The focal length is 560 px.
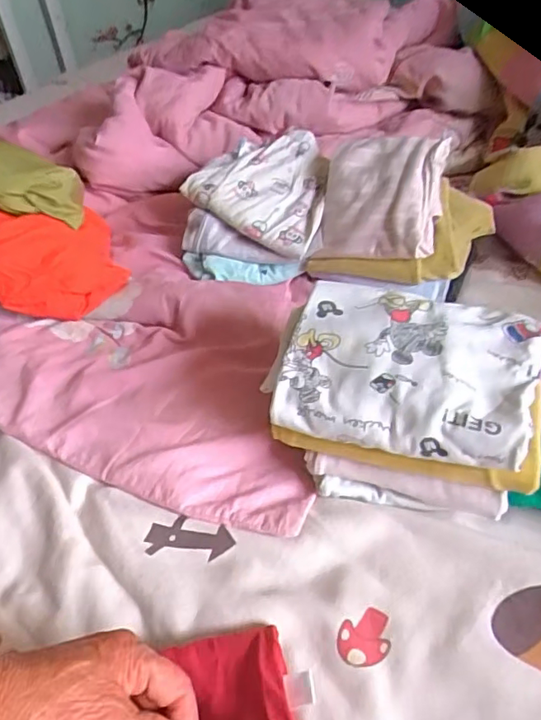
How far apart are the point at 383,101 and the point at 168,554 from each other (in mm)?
825

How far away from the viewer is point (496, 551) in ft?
1.422

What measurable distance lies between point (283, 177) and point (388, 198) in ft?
0.476

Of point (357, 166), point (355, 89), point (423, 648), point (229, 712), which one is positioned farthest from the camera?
point (355, 89)

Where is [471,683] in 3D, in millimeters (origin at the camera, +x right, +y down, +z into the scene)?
(134, 216, 373)

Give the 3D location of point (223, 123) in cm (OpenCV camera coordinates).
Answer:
(-7.0, -35.6, 84.2)

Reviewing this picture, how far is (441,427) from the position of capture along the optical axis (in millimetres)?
387

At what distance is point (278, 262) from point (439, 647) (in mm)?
432

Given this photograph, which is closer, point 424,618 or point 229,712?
point 229,712

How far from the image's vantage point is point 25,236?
23.80 inches

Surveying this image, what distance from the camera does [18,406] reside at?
1.791 feet

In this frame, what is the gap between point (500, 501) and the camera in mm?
422

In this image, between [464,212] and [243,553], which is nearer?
[243,553]

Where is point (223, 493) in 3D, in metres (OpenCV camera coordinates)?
(-0.041, 0.114, 0.478)

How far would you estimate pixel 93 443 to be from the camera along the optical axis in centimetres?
50.8

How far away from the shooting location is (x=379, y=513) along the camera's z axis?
46.1 centimetres

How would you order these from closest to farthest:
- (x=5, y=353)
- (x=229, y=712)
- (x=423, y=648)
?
(x=229, y=712) → (x=423, y=648) → (x=5, y=353)

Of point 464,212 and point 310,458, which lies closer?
point 310,458

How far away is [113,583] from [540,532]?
338 mm

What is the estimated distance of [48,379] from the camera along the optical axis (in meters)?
0.560

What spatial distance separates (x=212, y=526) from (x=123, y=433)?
0.396 feet

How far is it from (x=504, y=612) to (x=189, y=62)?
2.723ft

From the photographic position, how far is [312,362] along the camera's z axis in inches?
16.99
